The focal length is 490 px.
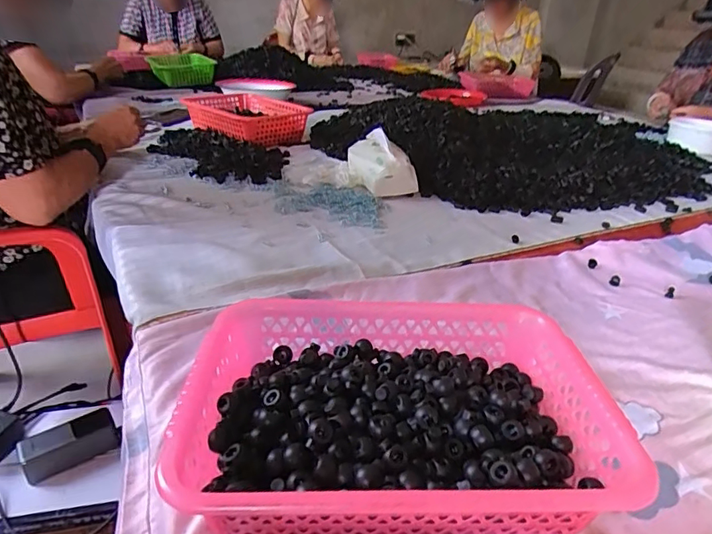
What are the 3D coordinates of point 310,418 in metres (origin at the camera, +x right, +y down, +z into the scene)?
(-0.033, 0.109, 0.356)

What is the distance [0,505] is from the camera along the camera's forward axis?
694mm

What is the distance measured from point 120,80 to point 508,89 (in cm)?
143.4

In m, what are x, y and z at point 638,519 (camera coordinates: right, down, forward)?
(0.205, 0.183, 0.359)

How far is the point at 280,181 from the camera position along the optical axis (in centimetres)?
92.1

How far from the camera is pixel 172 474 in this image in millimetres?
295

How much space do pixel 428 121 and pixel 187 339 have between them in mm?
764

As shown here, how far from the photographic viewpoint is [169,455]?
1.000 ft

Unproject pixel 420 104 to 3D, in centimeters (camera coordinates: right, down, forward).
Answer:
(15.1, -37.9, 114.6)

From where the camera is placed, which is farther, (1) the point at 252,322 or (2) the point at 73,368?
(2) the point at 73,368

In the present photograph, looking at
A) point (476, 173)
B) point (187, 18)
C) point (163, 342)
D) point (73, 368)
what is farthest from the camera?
point (187, 18)

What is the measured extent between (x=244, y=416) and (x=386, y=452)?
109 millimetres

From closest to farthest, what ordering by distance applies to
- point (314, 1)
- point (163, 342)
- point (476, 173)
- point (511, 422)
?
point (511, 422) → point (163, 342) → point (476, 173) → point (314, 1)

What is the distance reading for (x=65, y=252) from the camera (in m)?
0.78

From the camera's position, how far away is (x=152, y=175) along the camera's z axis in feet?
3.00

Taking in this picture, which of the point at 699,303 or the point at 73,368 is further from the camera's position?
the point at 73,368

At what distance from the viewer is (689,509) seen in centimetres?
36.6

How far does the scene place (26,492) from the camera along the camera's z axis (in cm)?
71.4

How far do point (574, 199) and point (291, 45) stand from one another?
2166 mm

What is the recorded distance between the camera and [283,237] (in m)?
0.74

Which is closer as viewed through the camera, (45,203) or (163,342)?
(163,342)

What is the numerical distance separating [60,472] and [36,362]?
0.57m

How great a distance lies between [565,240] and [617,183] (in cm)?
29.1
